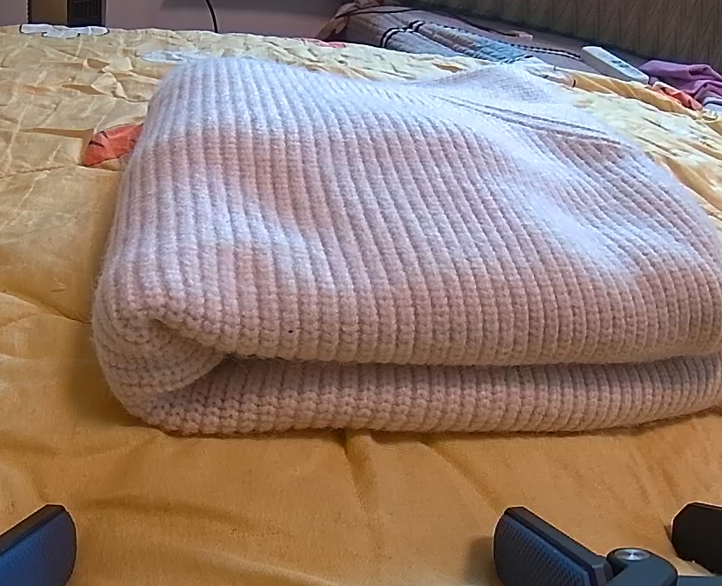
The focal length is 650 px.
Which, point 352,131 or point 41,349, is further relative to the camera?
point 352,131

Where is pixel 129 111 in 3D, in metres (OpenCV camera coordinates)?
(-0.147, -0.121, 0.395)

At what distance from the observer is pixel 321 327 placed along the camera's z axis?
159mm

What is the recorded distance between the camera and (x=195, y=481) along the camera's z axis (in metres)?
0.151

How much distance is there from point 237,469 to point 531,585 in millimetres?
78

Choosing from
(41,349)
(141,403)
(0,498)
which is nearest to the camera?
(0,498)

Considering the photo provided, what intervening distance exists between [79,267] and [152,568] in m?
0.128

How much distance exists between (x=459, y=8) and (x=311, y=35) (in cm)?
36.9

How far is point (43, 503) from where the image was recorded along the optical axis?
0.138 m

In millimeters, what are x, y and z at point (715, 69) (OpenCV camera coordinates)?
(1121, -719, 1744)

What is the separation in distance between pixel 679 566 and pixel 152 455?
149 millimetres

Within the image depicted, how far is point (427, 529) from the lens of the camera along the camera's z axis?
15.3 centimetres

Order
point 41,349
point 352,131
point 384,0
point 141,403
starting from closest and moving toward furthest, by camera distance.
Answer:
point 141,403 → point 41,349 → point 352,131 → point 384,0

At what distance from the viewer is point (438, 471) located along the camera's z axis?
171 millimetres

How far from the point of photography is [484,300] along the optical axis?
172 millimetres

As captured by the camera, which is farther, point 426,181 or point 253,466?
point 426,181

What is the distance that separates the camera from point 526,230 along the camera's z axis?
19.1 centimetres

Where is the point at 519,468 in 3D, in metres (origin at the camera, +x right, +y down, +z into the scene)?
(0.046, 0.049, 0.178)

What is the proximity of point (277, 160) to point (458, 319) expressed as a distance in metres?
0.071

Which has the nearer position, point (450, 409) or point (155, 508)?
point (155, 508)

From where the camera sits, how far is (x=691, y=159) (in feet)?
1.873

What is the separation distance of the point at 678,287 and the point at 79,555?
184mm

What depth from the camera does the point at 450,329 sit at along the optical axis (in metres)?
0.169
